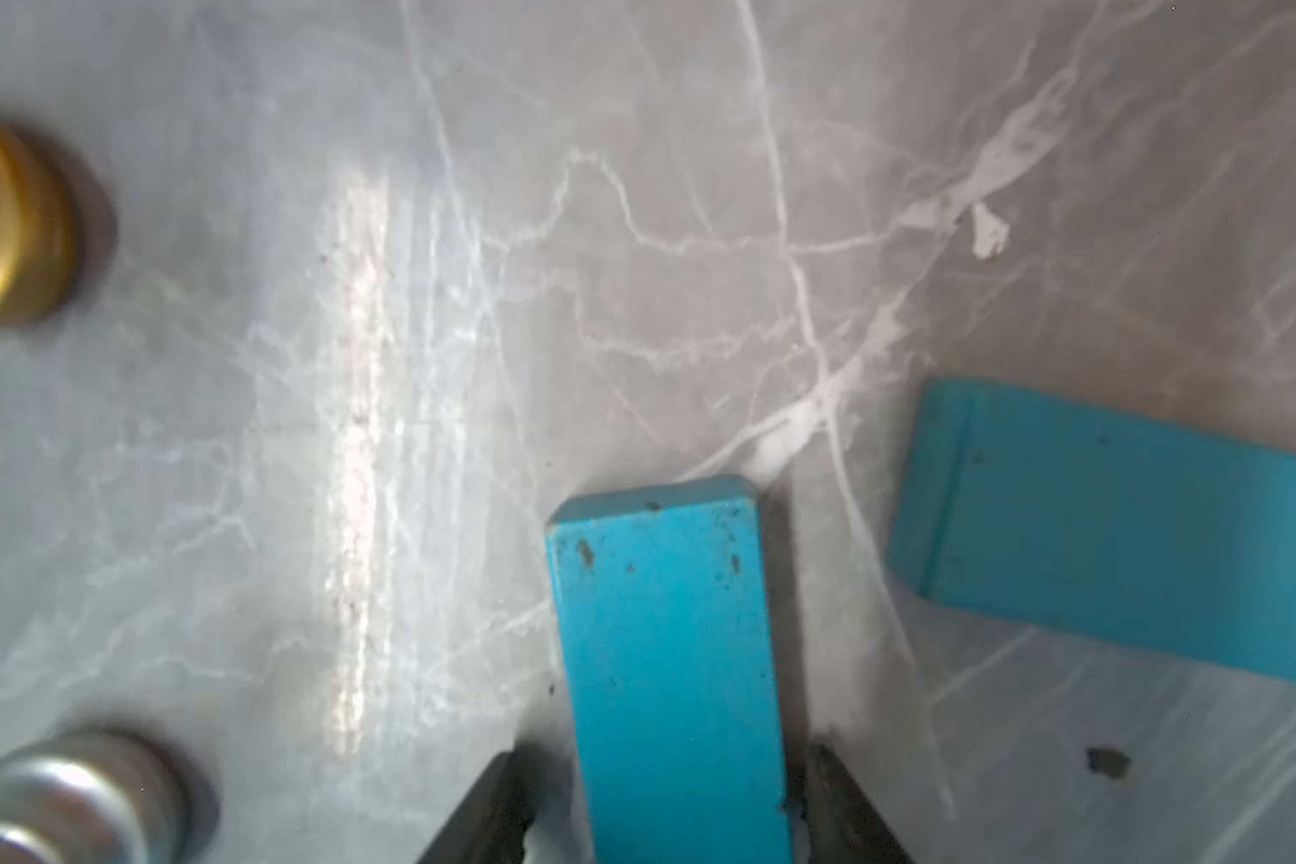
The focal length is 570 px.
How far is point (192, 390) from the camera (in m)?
0.089
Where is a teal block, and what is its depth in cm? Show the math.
Pixel: (653, 555)
Edges: (578, 748), (779, 726)
Size in the image = √((779 - 578)² + (748 - 726)²) = 202 px
Physical size ≈ 2.9 cm
Depth = focal length · physical size / size in the image = 570 · 2.9 / 202 = 8.2 cm
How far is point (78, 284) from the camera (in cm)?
8.7
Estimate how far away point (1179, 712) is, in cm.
9.7
